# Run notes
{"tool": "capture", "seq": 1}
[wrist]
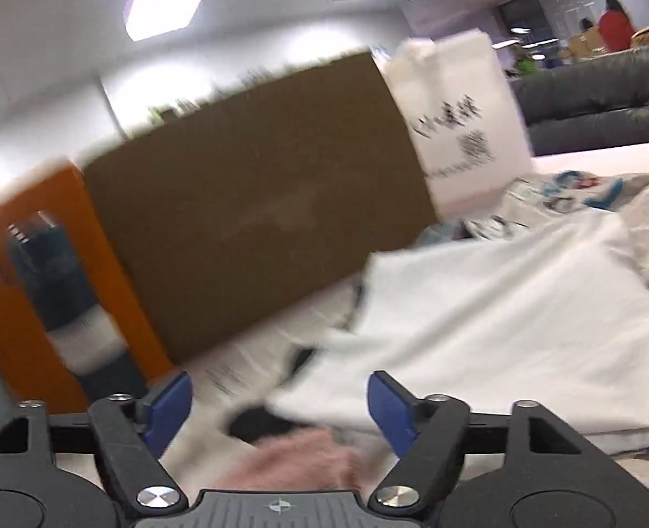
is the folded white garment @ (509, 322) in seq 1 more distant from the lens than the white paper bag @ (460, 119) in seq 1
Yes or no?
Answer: no
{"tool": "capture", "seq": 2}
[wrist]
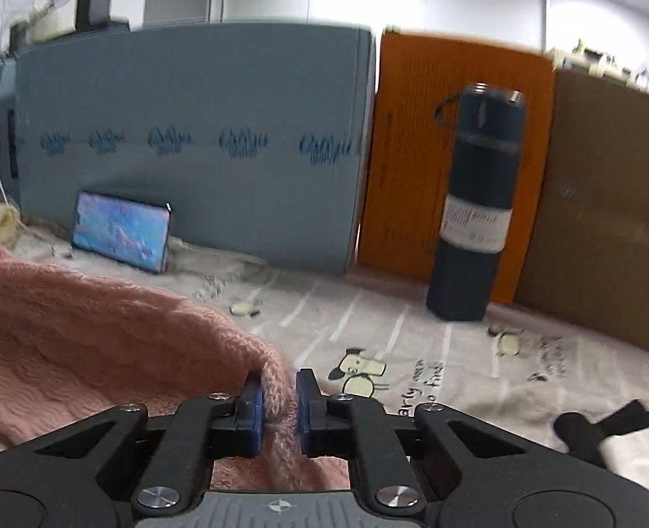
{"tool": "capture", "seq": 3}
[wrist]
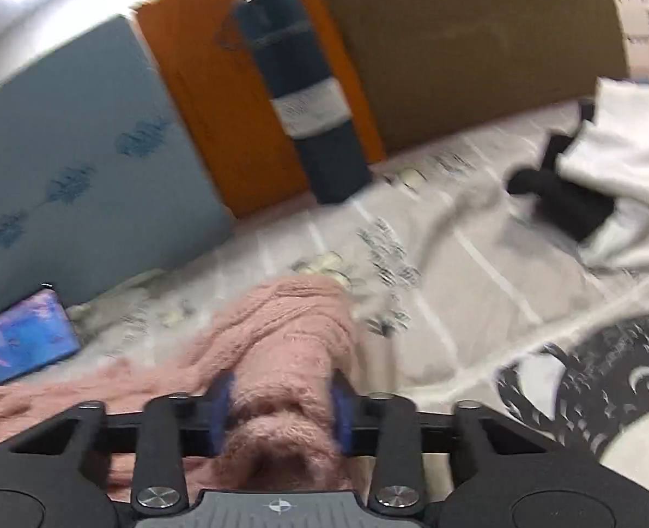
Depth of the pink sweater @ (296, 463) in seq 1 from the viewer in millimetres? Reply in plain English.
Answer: Estimated at 171 mm.
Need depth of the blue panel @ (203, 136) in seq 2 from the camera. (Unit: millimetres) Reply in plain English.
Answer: 390 mm or so.
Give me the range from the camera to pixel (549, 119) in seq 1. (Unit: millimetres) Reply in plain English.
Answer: I'd say 1397 mm.
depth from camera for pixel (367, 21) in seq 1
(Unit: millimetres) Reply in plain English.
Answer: The depth is 4580 mm.
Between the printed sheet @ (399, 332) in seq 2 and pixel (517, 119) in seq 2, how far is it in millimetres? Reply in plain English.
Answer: I get 207 mm.
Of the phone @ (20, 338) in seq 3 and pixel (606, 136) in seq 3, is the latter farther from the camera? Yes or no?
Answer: no
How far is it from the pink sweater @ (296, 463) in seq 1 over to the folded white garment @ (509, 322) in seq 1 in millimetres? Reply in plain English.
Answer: Roughly 136 mm.
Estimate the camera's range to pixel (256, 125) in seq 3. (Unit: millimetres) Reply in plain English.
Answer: 406 mm, roughly.
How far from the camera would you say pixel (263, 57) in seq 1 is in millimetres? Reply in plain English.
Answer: It's roughly 3907 mm from the lens.
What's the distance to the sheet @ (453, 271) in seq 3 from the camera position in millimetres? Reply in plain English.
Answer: It's 221 mm away.
